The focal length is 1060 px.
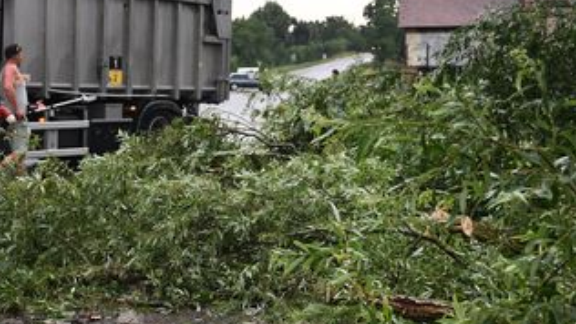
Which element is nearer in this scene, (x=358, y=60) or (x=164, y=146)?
(x=164, y=146)

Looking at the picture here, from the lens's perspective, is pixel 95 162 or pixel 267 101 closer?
pixel 95 162

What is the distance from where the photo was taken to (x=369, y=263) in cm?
298

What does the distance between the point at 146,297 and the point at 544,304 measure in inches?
183

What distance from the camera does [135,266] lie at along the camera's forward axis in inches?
261

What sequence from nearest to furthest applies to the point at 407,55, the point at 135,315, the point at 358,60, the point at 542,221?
the point at 542,221 → the point at 135,315 → the point at 358,60 → the point at 407,55

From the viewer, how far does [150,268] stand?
6.69m

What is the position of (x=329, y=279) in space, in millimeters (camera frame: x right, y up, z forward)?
(110, -325, 2981)

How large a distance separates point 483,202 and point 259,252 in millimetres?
4191

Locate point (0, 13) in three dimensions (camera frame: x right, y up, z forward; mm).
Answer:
(-3564, 1852, 12850)

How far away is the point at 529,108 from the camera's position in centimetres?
297

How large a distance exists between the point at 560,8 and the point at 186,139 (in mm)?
3134

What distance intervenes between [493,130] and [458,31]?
22.4 ft

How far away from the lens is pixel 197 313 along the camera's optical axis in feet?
20.8

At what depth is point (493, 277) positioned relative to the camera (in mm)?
2751

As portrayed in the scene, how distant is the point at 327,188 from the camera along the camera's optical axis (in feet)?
21.0

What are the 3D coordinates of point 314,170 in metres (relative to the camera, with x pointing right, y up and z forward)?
(0.15, -0.05, 6.43)

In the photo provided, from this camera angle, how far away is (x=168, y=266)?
6.65 m

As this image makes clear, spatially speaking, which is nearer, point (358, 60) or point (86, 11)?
point (358, 60)

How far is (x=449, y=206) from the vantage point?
2.64 m

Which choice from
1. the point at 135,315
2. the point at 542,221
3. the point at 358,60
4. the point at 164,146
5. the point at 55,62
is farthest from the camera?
the point at 55,62

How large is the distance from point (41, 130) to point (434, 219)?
11.3m

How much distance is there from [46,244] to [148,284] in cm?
77
